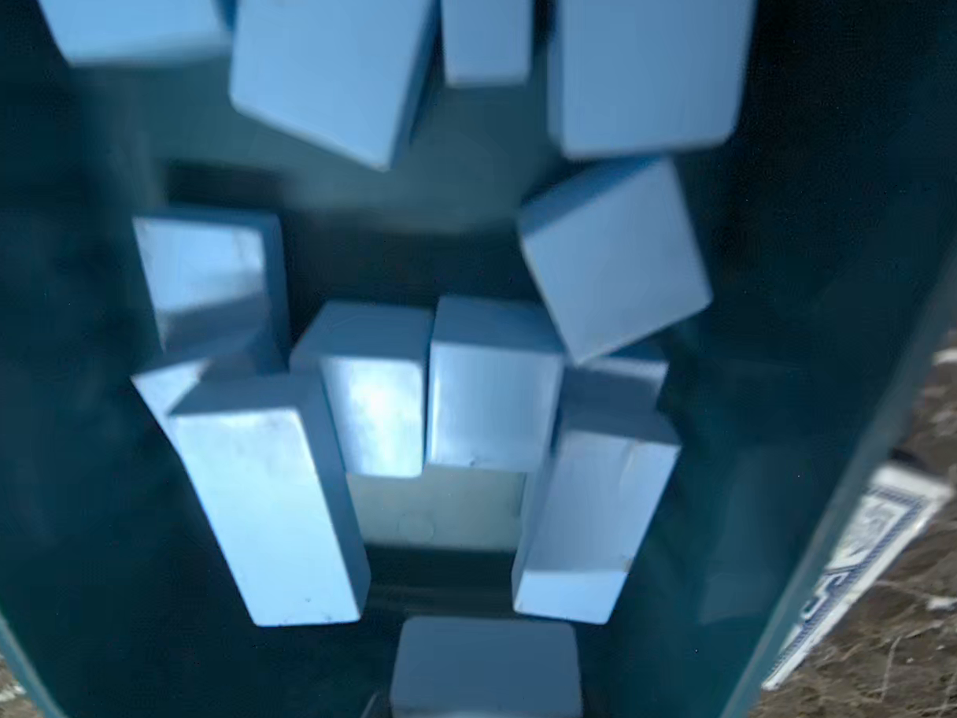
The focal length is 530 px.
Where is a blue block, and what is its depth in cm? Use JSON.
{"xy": [334, 36], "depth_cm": 8.8}
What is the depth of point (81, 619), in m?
0.14
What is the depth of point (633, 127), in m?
0.09
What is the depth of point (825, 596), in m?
0.17
